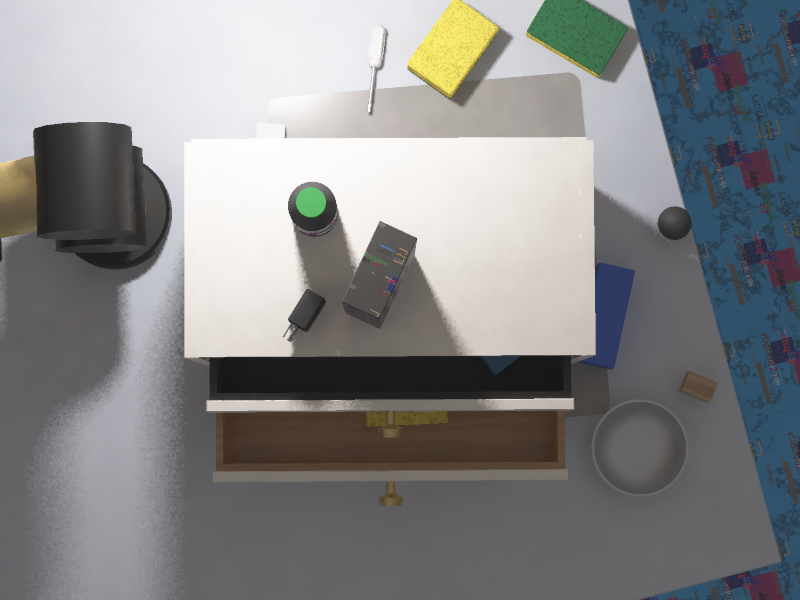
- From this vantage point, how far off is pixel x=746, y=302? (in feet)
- 10.4 ft
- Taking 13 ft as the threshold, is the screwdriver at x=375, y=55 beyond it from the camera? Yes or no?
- No
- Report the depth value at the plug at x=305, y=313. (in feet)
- 7.2 ft
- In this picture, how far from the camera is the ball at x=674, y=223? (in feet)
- 8.1 ft
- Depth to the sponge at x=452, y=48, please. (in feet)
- 8.1 ft
